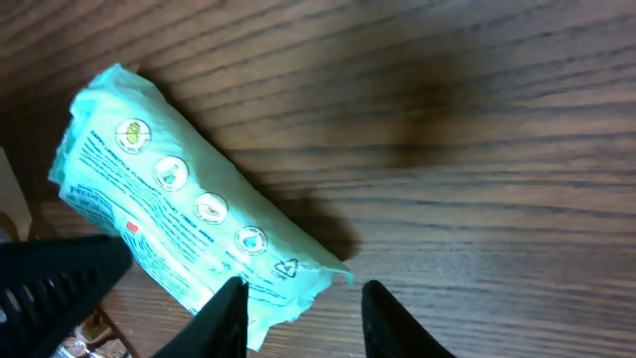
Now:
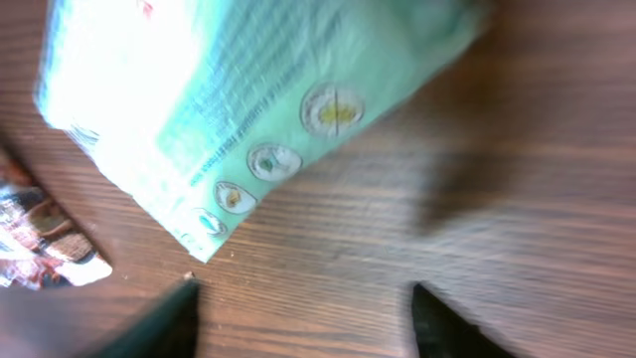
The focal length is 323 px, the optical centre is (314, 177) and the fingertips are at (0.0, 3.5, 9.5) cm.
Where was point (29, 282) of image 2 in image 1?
out of view
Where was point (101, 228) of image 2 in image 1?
[137, 333]
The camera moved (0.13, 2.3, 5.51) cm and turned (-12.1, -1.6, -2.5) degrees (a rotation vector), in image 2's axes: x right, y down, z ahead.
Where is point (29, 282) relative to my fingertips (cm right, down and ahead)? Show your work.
Same point in image 1: out of view, so can't triangulate
Depth ≈ 18.9 cm
Right of the camera ≈ -16.9 cm
Down from the camera ≈ 6.3 cm
Offset = (right, down, depth) - fingertips = (-16.9, 6.3, 18.9) - (0.0, 3.5, 9.5) = (-16.9, 2.8, 9.4) cm
Would closing now pinch that exact spot? no
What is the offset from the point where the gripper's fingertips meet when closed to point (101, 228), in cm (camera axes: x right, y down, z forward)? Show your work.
Same point in image 1: (137, 333)
Lens distortion: small
With the camera's turn undone = (137, 333) rotated by (12.1, 1.6, 2.5) degrees = (156, 247)
Disparity in x = 156 - 101 = 55 px
Pixels from centre = 156 - 314 = -158 px
Depth = (focal length × move right - pixels from centre × move ahead) / disparity = (323 × 0.13 - (-158) × 5.51) / 55 = (41.99 - (-870.58)) / 55 = 912.57 / 55 = 16.6 cm
Right of the camera ≈ -11.1 cm
Down from the camera ≈ 2.7 cm
Offset = (right, down, depth) - fingertips = (-11.1, 2.7, 16.6) - (0.0, 3.5, 9.5) = (-11.1, -0.8, 7.1) cm
Would closing now pinch that exact spot? no
